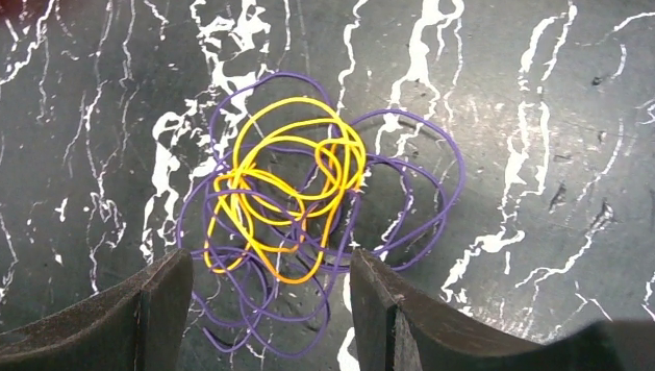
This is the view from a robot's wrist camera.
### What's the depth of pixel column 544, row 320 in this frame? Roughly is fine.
9 in.

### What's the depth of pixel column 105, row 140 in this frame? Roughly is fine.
11 in.

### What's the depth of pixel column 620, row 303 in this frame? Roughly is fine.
9 in.

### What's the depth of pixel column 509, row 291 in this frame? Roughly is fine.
9 in.

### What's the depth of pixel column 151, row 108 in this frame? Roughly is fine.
11 in.

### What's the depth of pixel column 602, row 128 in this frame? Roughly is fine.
9 in.

